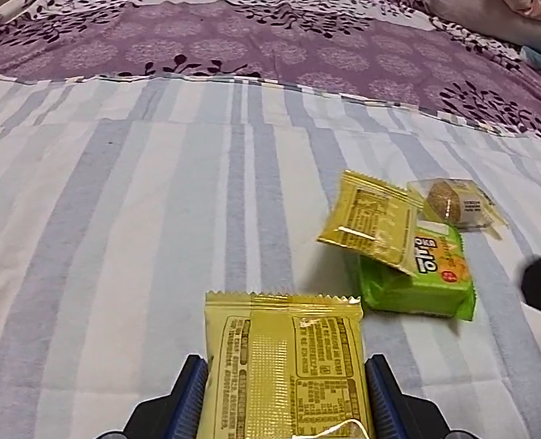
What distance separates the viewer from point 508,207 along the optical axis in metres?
0.32

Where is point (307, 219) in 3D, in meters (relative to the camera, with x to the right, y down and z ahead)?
(0.024, 0.000, 0.268)

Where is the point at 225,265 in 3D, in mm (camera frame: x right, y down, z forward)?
(-25, 26, 228)

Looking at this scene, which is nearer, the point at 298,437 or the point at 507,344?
the point at 298,437

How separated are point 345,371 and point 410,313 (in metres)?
0.12

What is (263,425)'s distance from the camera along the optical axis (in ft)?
0.31

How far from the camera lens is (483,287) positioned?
233 mm

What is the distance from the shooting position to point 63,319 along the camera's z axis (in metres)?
0.19

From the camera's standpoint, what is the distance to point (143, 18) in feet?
2.46

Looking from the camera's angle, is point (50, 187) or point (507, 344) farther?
point (50, 187)

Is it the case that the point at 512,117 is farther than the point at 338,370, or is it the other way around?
the point at 512,117

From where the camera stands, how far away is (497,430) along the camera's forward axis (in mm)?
161

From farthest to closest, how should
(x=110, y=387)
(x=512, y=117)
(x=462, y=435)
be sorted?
1. (x=512, y=117)
2. (x=110, y=387)
3. (x=462, y=435)

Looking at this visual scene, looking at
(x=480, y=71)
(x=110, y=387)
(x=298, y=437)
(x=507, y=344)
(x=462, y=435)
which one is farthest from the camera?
(x=480, y=71)

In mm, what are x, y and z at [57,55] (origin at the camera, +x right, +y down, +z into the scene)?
(-368, -293, 599)

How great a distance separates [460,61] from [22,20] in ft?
3.35

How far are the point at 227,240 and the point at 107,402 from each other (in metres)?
0.12

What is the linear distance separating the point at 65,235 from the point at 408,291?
0.20 m

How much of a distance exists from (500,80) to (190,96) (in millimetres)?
737

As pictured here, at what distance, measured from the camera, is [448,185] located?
0.27 m

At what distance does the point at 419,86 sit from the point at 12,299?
2.256ft

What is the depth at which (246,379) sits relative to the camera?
0.353ft

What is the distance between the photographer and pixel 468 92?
705mm
